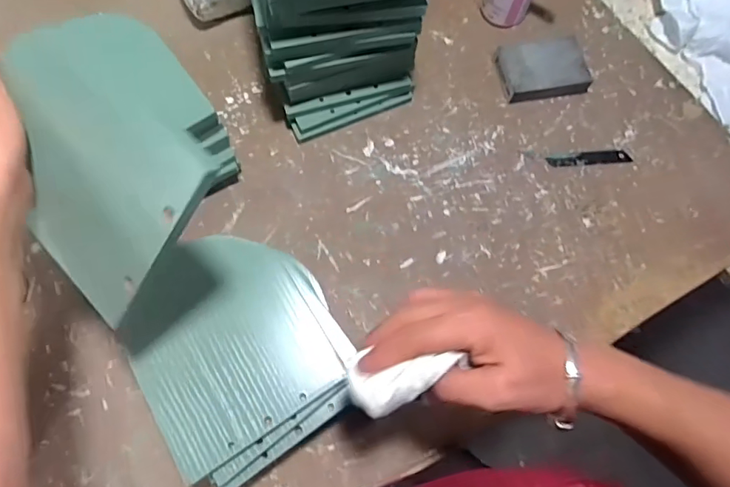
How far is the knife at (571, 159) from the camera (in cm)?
57.2
